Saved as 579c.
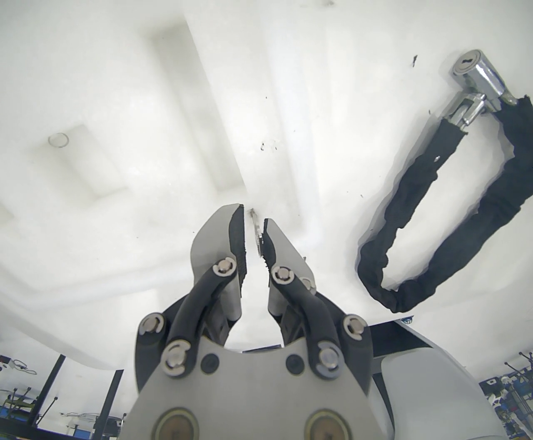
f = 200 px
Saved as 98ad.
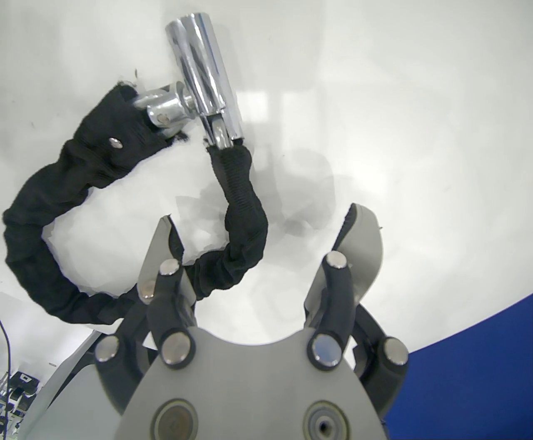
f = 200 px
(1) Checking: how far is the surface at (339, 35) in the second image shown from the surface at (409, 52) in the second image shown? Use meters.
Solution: Approximately 0.035 m.
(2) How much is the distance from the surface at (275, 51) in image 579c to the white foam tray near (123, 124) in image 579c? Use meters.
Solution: Approximately 0.082 m.
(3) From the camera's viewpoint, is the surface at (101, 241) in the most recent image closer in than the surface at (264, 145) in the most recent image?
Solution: No.
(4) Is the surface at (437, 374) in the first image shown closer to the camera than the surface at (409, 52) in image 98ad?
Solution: No.
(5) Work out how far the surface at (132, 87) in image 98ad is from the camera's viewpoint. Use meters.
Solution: Approximately 0.092 m.
